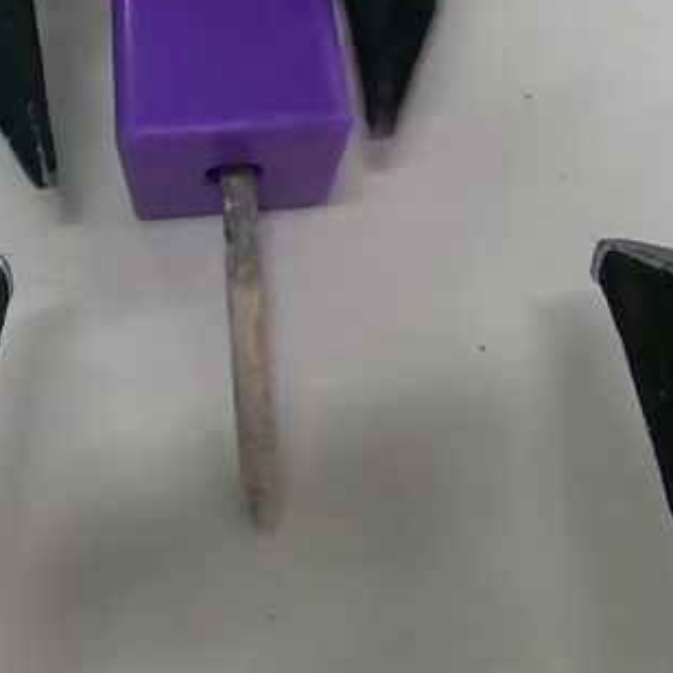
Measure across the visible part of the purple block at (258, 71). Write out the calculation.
Real size: about 2.8 cm
Edge pixels: (116, 83), (343, 65)
Size in the image = sqrt((343 - 116)^2 + (83 - 65)^2) = 228 px
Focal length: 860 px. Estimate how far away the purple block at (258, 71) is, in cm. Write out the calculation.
Distance = focal length * real size / size in the image = 860 * 2.8 / 228 = 10.6 cm
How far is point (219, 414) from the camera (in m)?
0.115
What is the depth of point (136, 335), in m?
0.119
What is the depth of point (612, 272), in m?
0.100
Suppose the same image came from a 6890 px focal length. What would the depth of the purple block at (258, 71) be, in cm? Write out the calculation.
Distance = focal length * real size / size in the image = 6890 * 2.8 / 228 = 84.6 cm
